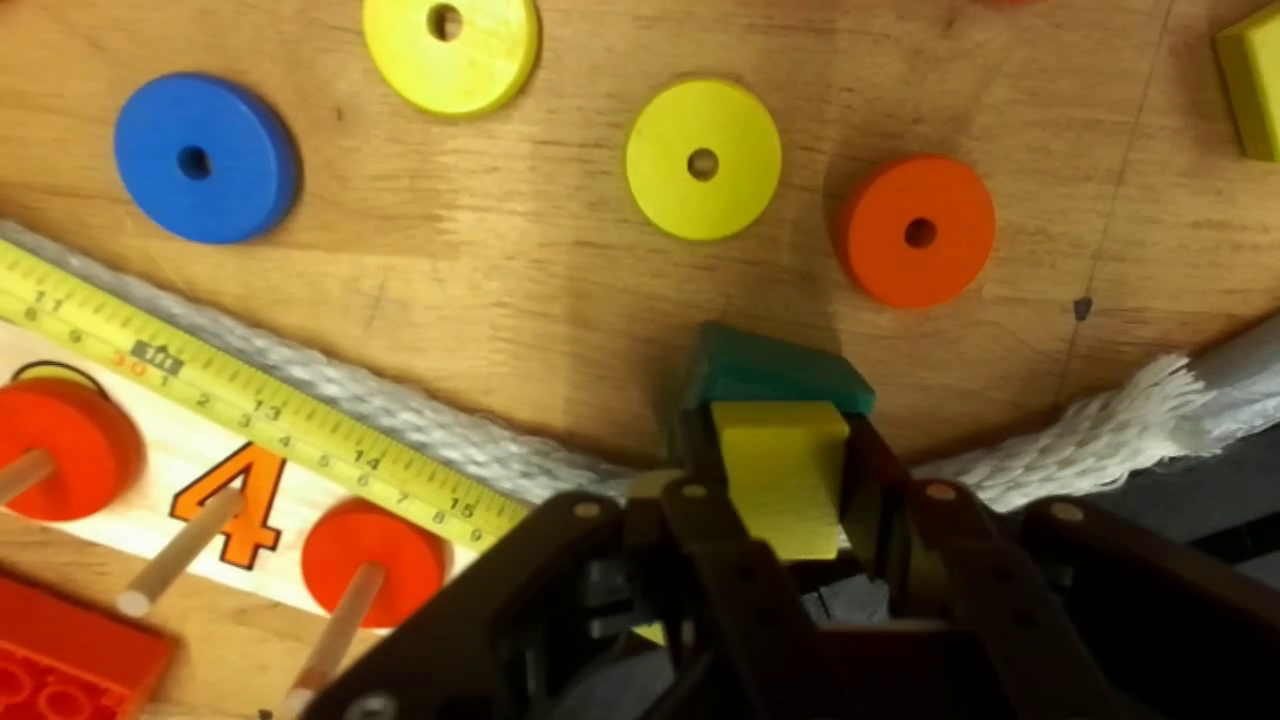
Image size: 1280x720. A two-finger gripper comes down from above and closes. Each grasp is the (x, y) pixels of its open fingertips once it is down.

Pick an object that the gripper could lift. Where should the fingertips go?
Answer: [[614, 245], [792, 67]]

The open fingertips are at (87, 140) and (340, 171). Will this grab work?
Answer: Yes

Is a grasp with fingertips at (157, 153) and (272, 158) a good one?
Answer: No

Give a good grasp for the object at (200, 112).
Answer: [[30, 139], [396, 180]]

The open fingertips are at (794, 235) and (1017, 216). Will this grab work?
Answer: Yes

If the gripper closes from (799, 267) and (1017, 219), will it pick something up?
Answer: Yes

